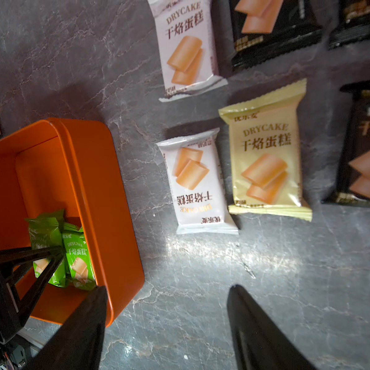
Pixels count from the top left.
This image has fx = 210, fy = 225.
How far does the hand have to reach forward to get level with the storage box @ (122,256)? Around 3.5 inches
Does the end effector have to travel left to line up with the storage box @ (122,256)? Yes
